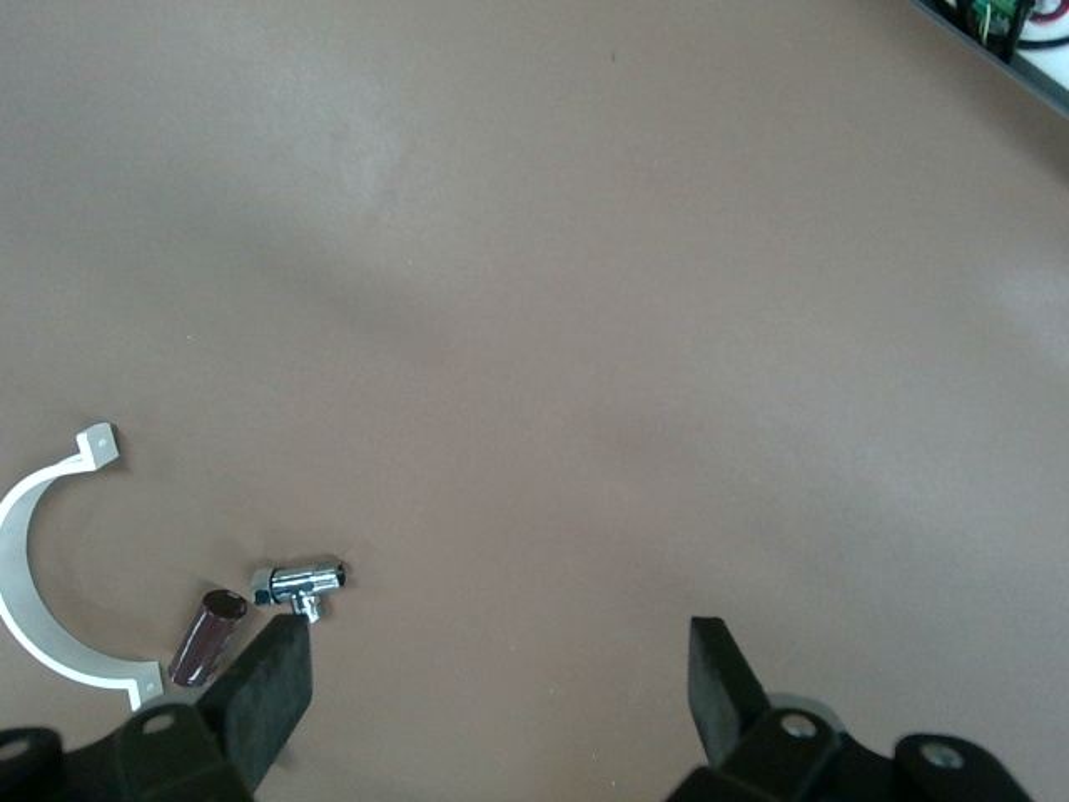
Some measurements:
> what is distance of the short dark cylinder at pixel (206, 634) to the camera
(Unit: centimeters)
The short dark cylinder at pixel (206, 634) sits about 42.8 centimeters away.
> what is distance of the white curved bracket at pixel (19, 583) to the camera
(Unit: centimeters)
The white curved bracket at pixel (19, 583) sits about 44.6 centimeters away.
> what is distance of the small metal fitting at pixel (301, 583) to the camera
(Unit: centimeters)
The small metal fitting at pixel (301, 583) sits about 42.7 centimeters away.
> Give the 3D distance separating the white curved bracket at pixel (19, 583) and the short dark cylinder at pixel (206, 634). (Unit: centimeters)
Best guess: 14.3 centimeters.
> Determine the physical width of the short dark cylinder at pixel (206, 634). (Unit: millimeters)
It measures about 26 millimeters.
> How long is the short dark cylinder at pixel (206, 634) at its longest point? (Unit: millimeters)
around 68 millimeters
